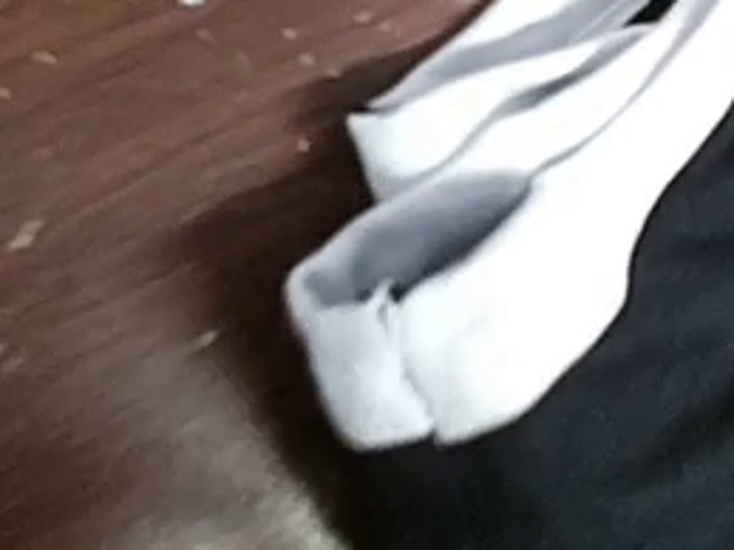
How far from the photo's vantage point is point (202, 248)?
12.2 centimetres

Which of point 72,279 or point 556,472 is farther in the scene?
point 556,472

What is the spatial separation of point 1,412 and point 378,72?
0.232 feet

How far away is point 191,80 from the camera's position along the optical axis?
122 millimetres

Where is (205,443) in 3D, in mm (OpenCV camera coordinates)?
(-21, 22, 121)

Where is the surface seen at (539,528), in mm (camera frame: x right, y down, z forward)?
(26, 38, 138)

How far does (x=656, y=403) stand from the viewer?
15.0 centimetres

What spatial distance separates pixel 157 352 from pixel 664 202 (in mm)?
86

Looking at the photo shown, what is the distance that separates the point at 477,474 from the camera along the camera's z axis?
0.439 feet

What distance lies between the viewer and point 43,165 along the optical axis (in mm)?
112

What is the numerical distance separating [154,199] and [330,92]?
0.099 ft

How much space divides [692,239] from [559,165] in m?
0.045

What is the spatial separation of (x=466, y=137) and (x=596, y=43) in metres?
0.031

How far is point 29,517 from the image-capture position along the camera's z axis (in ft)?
0.358

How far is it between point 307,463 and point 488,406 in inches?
1.16

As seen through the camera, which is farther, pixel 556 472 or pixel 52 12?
pixel 556 472

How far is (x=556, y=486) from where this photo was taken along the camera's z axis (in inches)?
5.50

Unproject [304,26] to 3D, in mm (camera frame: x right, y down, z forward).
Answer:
(-9, -35, 131)

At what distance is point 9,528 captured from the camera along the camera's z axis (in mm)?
108

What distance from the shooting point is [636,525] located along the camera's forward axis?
5.76 inches
